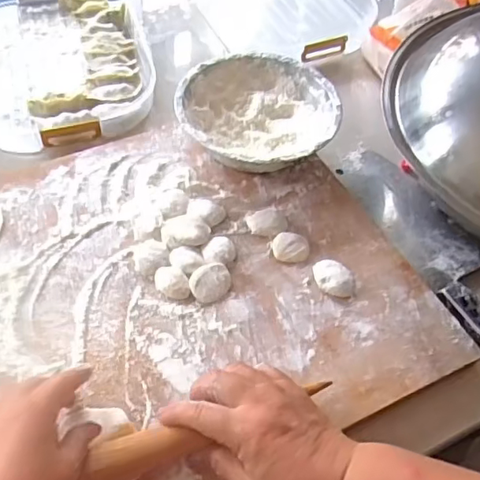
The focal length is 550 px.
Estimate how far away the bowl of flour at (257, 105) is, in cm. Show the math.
Endpoints: (173, 110), (342, 110)
Actual span ~ 17.7 cm
Span in the image = 342 - 173 = 169 px
Depth = focal length * actual span / span in the image = 550 * 17.7 / 169 = 57.6 cm
